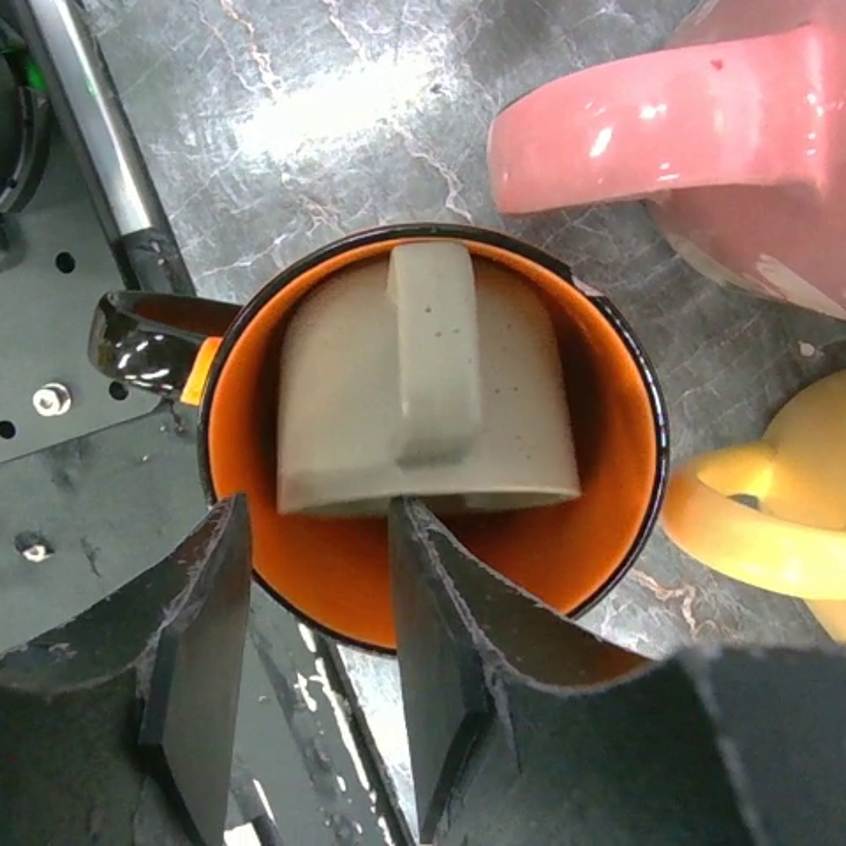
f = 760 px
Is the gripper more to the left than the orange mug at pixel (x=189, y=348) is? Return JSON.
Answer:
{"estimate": false}
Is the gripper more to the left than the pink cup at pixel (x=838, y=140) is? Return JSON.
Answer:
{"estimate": true}
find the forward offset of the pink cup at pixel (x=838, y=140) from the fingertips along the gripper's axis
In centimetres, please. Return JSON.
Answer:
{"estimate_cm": 1.0}
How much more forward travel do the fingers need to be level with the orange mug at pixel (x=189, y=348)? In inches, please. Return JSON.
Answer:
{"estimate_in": 1.2}
